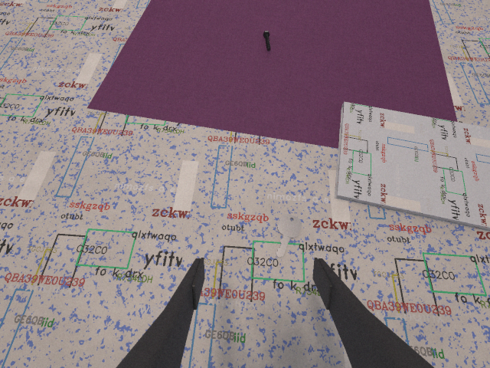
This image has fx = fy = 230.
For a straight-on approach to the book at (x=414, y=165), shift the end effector 0.183 meters to the right and 0.050 meters up.
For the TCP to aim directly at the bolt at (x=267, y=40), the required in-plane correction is 0.025 meters to the right and 0.218 meters up.
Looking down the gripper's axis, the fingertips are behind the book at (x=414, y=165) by 0.119 meters.
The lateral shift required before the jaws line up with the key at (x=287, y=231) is 0.034 meters to the right.
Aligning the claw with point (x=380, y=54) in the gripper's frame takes 0.197 meters to the right and 0.198 meters up.
